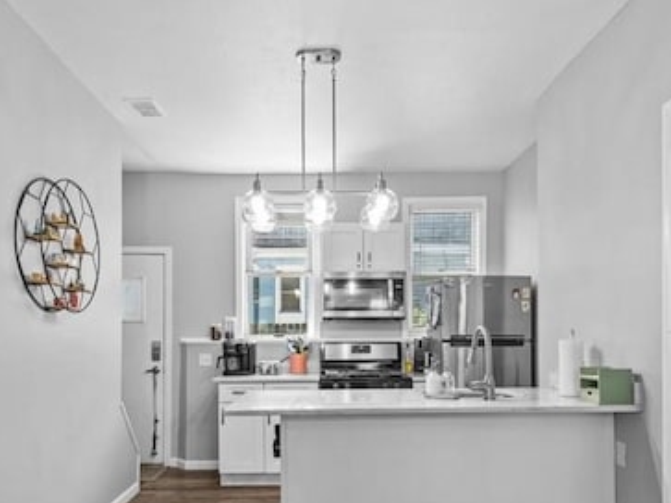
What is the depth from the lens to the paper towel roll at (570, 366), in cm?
361.9
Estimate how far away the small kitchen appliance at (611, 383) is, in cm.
318.4
